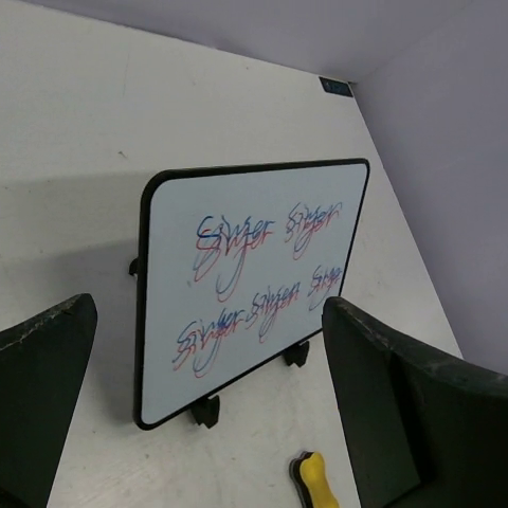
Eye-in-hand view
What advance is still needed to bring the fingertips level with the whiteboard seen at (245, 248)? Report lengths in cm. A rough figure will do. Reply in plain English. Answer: 14 centimetres forward.
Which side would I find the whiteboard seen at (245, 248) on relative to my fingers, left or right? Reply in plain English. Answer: Right, judging by the image.
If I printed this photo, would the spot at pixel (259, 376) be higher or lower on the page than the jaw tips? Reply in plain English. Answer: The spot at pixel (259, 376) is lower in the photo.
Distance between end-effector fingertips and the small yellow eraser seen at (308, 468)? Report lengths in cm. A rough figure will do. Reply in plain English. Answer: Approximately 37 centimetres.
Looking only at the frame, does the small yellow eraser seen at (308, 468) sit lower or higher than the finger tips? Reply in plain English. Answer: The small yellow eraser seen at (308, 468) is lower in the frame.
